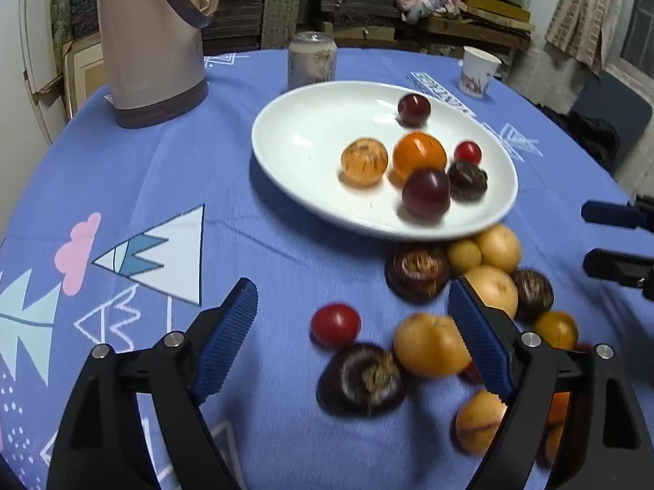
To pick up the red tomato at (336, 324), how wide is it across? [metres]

Roughly 0.03 metres.

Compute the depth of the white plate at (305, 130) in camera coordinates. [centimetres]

About 29 centimetres from the camera.

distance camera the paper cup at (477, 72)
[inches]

Estimated at 17 inches.

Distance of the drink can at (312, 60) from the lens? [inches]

Approximately 13 inches.

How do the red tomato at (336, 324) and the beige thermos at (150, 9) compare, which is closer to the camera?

It looks like the red tomato is nearer.

